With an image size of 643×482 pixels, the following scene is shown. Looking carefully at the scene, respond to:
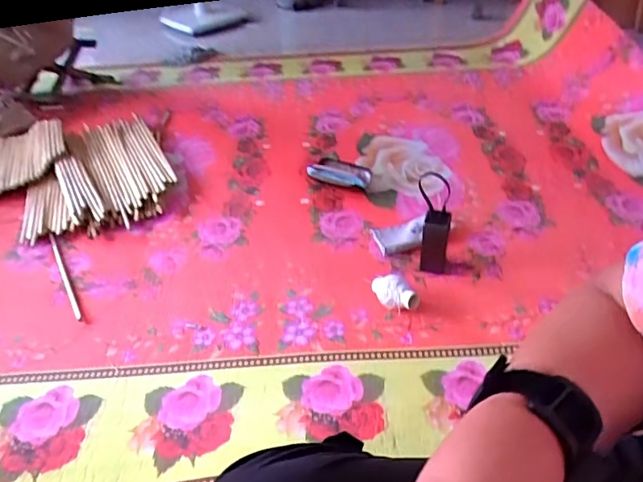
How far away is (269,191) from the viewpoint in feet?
4.120

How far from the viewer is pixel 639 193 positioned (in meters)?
1.232

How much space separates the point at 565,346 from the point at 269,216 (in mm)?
963

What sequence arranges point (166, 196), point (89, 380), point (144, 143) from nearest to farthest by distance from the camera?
point (89, 380), point (166, 196), point (144, 143)

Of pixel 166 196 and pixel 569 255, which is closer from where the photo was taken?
pixel 569 255

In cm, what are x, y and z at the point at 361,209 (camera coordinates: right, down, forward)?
(9.1, -7.3, 118.2)

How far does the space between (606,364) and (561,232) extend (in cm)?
92.1

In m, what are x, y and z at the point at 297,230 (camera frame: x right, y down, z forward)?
(-0.053, -0.024, 1.156)

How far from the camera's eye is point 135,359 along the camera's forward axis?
924mm

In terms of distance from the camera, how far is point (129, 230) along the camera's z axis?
3.893ft

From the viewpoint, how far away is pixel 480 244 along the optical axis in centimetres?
109.7

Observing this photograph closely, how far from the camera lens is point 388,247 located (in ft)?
3.533

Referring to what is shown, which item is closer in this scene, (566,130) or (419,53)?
(566,130)

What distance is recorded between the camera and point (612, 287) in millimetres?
320

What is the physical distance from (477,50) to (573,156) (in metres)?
0.575

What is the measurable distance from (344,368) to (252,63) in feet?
3.732

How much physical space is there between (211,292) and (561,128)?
1.098 meters

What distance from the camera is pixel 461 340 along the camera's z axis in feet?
2.986

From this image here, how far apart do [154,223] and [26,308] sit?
0.305m

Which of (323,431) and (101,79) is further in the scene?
(101,79)

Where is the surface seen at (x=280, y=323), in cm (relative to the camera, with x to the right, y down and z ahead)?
(-7.6, 15.5, 97.2)

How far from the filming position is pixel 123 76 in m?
1.761

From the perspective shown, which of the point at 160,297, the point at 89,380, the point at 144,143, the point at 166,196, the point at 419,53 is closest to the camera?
the point at 89,380
